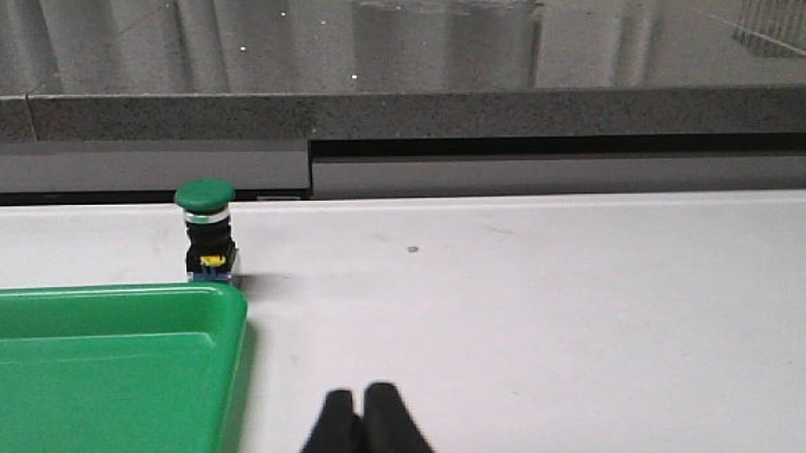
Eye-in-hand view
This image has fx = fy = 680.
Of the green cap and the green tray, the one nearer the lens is the green tray.
